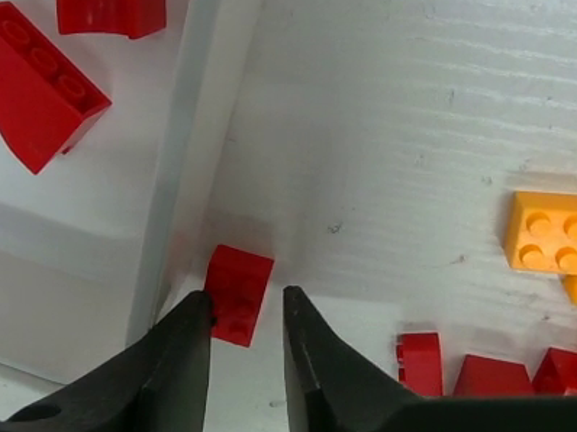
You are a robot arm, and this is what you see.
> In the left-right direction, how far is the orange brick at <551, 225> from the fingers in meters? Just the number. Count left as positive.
-0.068
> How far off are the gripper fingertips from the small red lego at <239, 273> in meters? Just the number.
0.007
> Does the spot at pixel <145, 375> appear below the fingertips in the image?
yes
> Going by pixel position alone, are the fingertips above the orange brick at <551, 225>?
no
